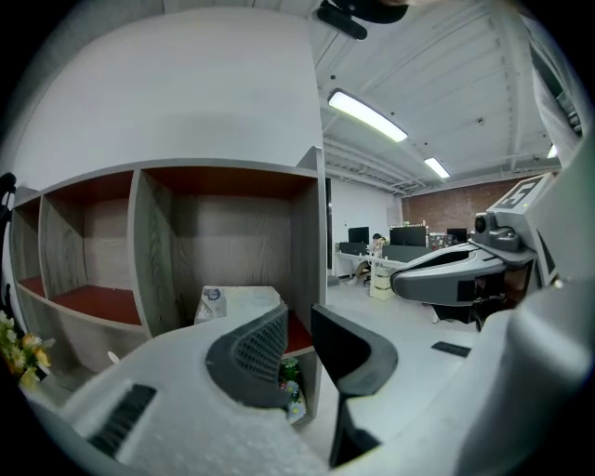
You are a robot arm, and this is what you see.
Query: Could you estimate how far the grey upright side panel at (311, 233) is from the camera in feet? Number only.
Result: 0.7
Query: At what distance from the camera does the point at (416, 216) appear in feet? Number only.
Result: 12.0
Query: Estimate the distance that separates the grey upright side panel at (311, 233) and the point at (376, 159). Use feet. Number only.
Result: 10.3
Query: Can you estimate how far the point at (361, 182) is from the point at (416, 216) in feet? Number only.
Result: 7.2
